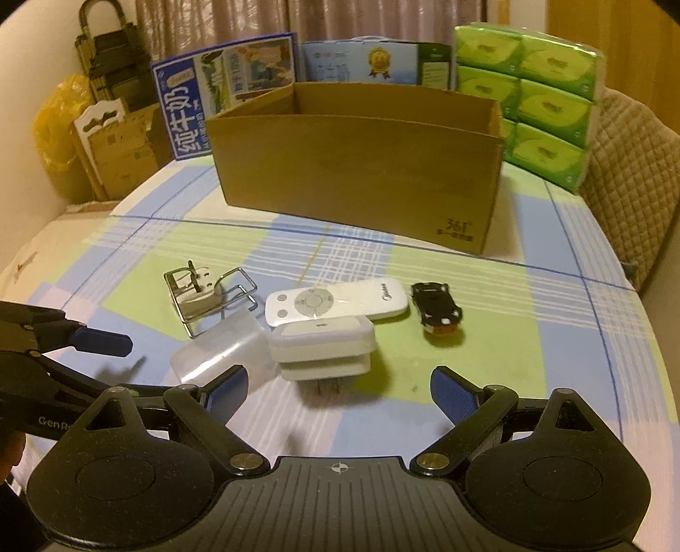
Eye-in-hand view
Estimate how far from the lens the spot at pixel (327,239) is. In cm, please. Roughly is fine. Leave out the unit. 34
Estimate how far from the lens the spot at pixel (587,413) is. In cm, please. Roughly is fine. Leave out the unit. 6
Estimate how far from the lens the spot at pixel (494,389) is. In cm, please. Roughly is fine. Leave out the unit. 9
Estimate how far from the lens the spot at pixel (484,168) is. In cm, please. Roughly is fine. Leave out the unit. 24
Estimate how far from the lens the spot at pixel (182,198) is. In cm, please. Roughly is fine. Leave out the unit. 44
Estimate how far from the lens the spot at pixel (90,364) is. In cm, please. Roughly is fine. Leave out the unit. 23
